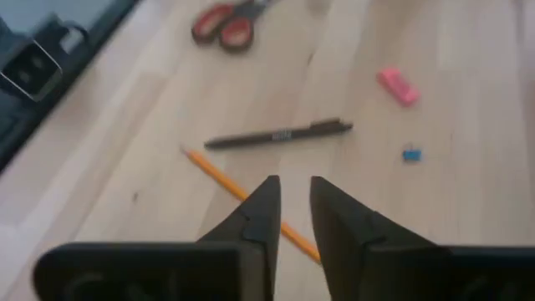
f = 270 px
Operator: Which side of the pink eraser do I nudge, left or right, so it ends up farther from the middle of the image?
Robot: left
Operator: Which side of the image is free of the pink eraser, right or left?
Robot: left
